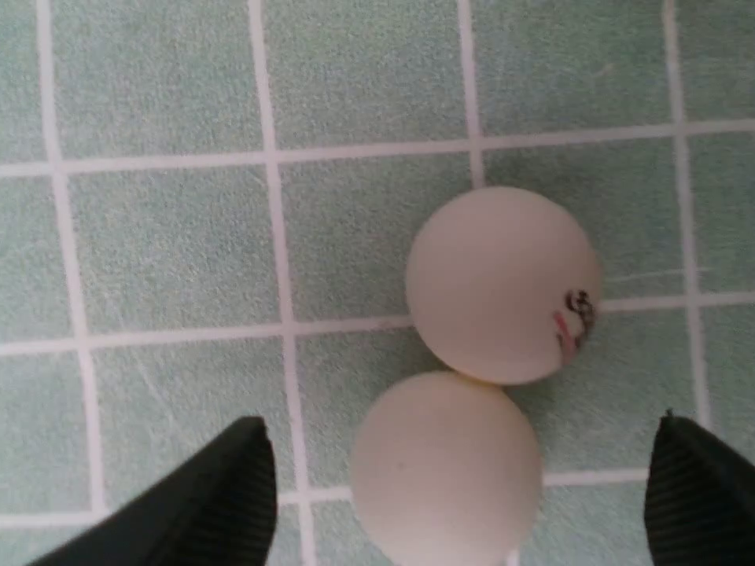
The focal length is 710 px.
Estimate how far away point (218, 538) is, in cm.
9.3
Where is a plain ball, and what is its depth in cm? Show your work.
Pixel: (446, 458)
Edge pixels: (350, 468), (542, 468)
Span in the image = 542 − 350 = 192 px
Actual span ≈ 3.9 cm
Depth = focal length × actual span / span in the image = 710 × 3.9 / 192 = 14.4 cm
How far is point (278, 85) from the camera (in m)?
0.163
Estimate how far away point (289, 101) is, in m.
0.163
